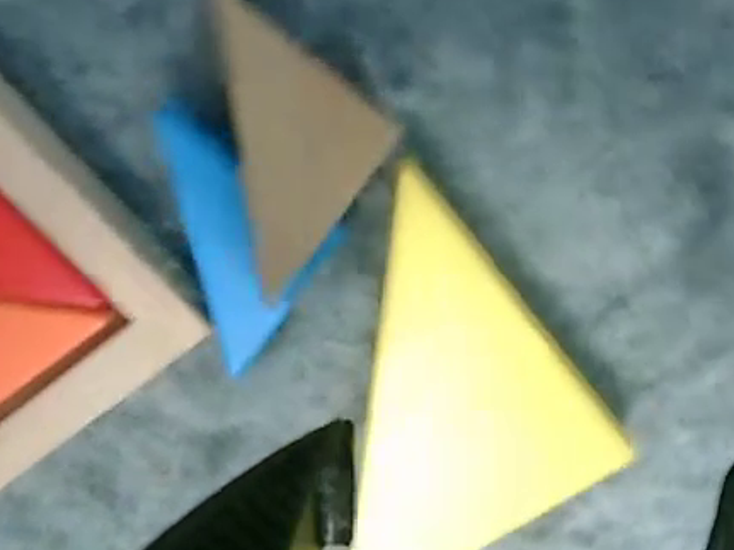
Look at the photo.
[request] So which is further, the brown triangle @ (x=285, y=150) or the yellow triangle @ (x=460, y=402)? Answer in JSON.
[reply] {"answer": "yellow triangle"}
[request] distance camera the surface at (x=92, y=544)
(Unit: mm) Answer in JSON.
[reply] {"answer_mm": 162}
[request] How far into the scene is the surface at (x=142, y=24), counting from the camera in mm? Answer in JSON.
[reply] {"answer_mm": 124}
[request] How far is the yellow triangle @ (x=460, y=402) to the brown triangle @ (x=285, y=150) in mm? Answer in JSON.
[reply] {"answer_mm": 55}
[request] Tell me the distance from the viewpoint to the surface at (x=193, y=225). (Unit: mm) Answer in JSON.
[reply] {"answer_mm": 125}
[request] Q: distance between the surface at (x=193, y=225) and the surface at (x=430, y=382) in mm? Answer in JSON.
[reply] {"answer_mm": 49}
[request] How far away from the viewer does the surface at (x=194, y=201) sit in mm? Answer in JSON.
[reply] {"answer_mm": 124}
